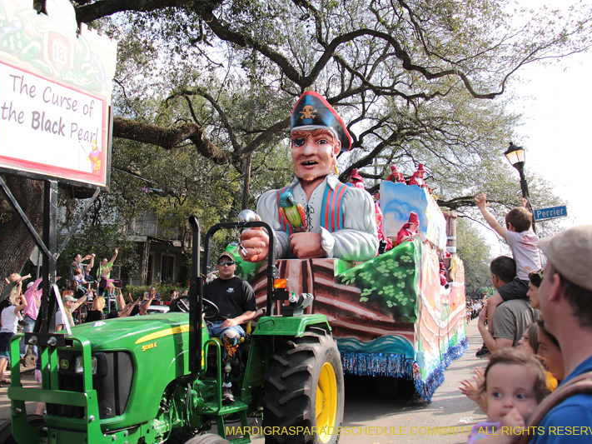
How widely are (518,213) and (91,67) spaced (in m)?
4.24

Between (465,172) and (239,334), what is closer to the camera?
(239,334)

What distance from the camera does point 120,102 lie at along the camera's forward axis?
1509 cm

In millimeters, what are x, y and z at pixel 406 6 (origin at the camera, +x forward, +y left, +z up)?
(11733, -2784, 5428)

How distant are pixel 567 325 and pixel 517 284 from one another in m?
3.31

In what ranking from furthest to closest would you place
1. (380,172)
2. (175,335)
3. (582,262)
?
(380,172), (175,335), (582,262)

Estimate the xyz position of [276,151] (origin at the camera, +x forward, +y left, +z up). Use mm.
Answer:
(22532, 937, 3441)

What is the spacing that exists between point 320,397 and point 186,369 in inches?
58.5

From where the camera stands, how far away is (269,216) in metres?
6.50

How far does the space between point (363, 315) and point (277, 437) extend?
6.70 feet

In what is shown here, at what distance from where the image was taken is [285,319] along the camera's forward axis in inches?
164

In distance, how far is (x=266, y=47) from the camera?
11.4m

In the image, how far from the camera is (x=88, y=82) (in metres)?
4.15

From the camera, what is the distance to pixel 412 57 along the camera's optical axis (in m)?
13.0

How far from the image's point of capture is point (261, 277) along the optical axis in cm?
569

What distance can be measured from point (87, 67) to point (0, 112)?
998 mm

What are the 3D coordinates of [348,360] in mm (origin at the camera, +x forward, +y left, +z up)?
(5330, -600, -1585)

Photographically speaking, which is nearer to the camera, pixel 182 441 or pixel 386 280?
pixel 182 441

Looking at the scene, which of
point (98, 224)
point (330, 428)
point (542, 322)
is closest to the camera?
point (542, 322)

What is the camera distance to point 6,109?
3449mm

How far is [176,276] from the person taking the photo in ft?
100

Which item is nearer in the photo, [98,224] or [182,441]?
[182,441]

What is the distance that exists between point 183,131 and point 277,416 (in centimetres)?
885
